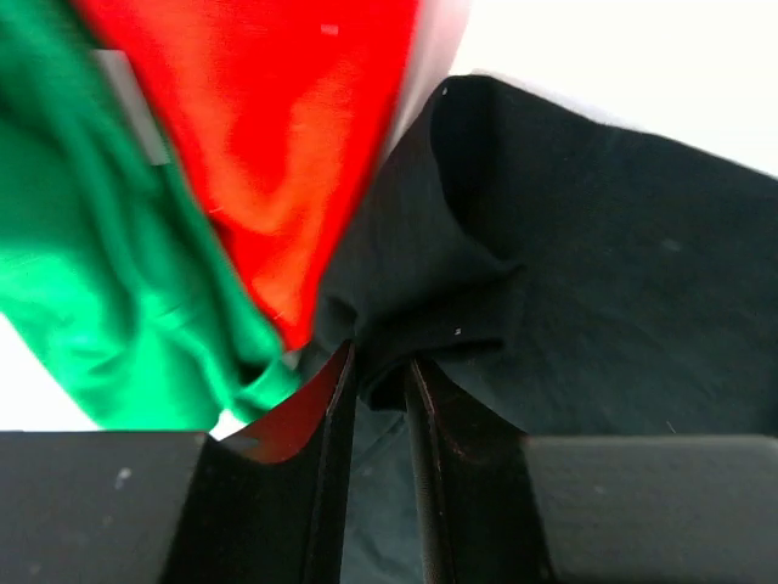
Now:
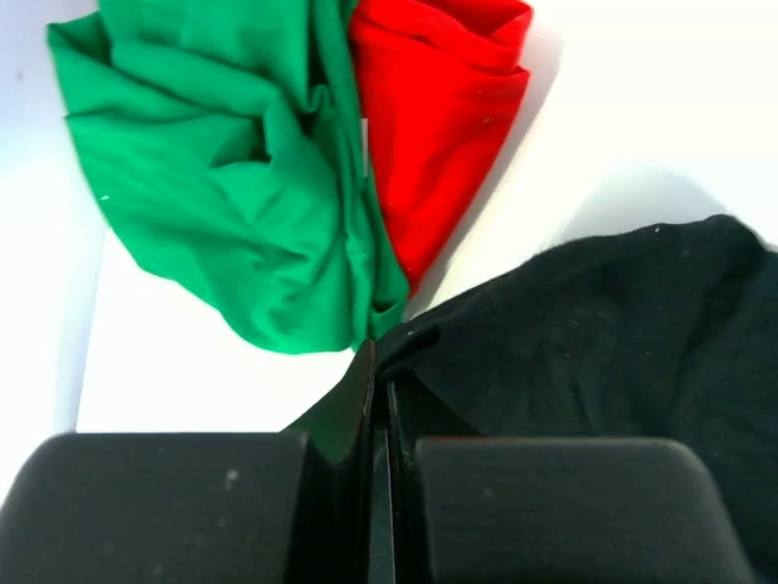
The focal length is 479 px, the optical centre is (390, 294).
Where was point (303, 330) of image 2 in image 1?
[132, 414]
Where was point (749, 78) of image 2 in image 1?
out of view
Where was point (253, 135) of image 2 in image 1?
out of view
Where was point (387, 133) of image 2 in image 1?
[155, 75]
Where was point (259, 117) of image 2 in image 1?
out of view
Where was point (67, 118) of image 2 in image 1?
out of view
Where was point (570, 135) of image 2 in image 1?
[556, 29]
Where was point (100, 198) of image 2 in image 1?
out of view
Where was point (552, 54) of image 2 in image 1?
out of view
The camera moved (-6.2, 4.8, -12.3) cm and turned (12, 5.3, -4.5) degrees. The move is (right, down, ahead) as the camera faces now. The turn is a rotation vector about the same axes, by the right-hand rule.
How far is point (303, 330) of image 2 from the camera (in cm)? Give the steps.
Match in image 1: (132, 414)
Lens distortion: small
Corrected for the turn = (132, 414) rotated by (-12, -5.3, 4.5) degrees = (34, 513)
Disparity in x = 34 - 303 = -269 px
Pixels from centre = 34 - 390 = -356 px
Depth = (focal length * move right - pixels from centre * move ahead) / disparity = (479 * (-6.2) - (-356) * (-12.3)) / (-269) = (-2969.8 - 4378.8) / (-269) = -7348.6 / (-269) = 27.3 cm
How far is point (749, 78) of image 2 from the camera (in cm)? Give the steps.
Match in image 1: out of view, so can't triangulate
Depth ~ 21.1 cm
